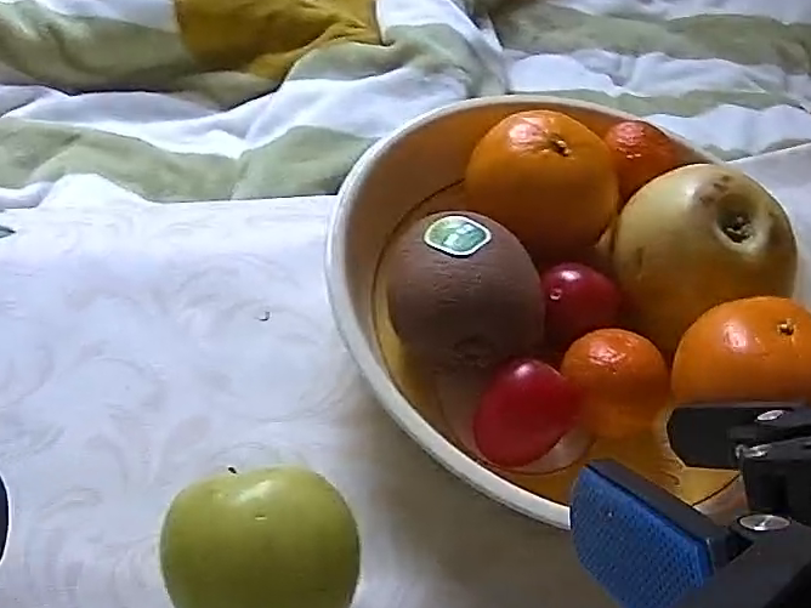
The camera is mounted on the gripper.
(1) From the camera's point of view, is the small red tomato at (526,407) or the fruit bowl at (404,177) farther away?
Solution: fruit bowl
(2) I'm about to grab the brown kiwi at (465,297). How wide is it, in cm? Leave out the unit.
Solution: 5.0
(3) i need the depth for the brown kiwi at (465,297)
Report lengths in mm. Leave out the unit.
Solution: 279
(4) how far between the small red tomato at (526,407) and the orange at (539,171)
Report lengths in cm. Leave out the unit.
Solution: 9.0
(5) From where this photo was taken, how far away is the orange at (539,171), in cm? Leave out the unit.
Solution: 31.3
